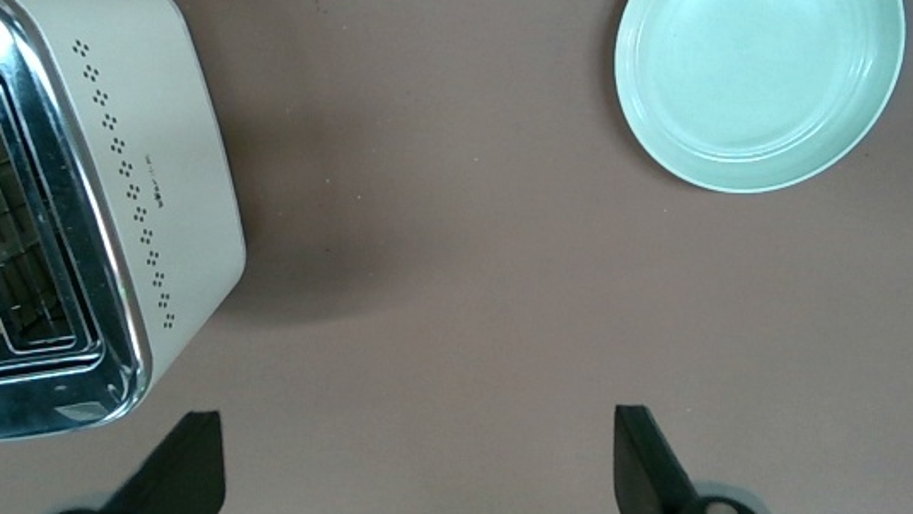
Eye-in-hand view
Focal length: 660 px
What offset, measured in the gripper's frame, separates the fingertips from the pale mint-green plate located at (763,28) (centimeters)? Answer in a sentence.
Shift 22.2 cm to the right, 13.8 cm up and 31.7 cm forward.

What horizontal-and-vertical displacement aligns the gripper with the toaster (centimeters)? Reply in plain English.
18.2 cm to the left and 2.8 cm up in the end effector's frame.

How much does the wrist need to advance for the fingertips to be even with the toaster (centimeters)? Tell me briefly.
Close to 16.5 cm.

